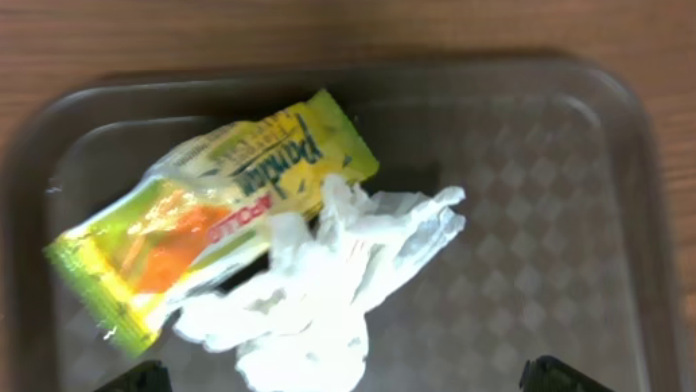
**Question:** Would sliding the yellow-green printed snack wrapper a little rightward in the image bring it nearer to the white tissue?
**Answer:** yes

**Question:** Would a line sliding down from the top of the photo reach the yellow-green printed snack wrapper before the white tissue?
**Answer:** yes

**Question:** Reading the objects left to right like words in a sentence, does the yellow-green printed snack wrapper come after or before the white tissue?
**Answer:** before

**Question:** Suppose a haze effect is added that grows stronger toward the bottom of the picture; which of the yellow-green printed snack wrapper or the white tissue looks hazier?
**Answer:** the white tissue

